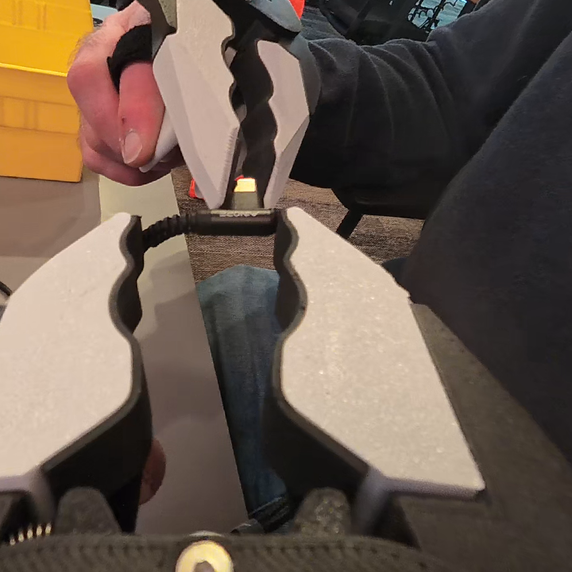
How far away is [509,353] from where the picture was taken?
27.2 cm

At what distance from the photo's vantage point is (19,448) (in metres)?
0.062

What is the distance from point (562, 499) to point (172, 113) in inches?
5.32

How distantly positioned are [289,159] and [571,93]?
21.0 cm

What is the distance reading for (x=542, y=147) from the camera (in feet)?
0.945

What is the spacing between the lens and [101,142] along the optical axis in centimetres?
20.5

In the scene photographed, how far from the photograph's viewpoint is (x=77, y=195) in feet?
1.189

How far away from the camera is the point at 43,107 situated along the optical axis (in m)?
0.303

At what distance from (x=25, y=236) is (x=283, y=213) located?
0.271 meters

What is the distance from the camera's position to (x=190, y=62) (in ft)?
0.475

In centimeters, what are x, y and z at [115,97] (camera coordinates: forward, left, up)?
(18.0, 7.2, 8.0)

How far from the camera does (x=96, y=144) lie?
207mm

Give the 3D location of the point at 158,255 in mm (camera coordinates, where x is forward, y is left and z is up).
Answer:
(353, 102, 26)
